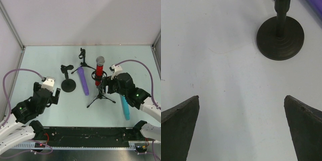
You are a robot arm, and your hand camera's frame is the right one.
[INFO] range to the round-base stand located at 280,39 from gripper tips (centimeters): 22.5
